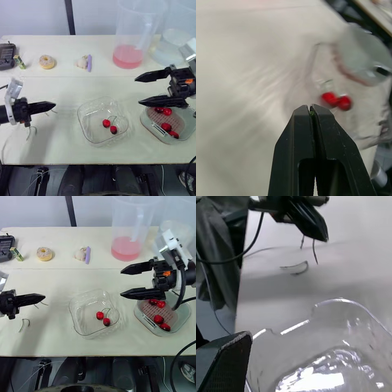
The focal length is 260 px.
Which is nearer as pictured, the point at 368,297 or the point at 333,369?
the point at 333,369

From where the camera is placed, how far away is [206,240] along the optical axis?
1.04 m

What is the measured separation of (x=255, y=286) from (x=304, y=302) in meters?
0.10

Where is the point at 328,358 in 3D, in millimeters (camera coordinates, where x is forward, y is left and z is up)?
(327, -44, -83)

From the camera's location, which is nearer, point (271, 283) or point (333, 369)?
point (333, 369)

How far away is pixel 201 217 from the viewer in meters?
1.00

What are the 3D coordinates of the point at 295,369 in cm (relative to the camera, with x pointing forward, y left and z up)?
(32.6, -0.2, -9.7)

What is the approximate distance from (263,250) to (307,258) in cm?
10.3

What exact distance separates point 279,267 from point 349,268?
0.13m

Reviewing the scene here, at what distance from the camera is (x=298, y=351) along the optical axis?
345mm

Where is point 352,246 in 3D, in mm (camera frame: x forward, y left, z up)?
(497, -112, 90)

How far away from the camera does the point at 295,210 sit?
34.2 cm

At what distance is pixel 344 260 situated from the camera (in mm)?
471

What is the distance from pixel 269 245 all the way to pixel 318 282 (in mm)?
164

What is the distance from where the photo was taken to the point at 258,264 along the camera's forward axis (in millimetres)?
515

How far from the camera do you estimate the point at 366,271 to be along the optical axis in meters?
0.44

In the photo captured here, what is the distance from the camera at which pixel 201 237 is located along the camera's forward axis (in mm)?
1027

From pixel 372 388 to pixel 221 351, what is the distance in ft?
0.84

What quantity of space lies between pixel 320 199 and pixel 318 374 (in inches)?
9.30

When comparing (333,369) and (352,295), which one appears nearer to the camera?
(333,369)

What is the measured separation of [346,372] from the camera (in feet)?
1.01
